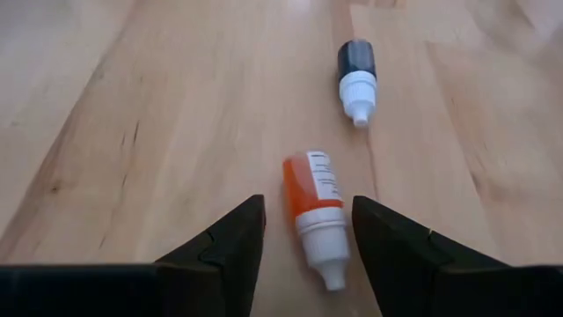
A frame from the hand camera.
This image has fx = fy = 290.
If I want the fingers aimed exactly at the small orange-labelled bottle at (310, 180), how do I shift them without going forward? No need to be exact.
left by 1 millimetre; up by 14 millimetres
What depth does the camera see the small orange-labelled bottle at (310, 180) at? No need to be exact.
about 102 millimetres
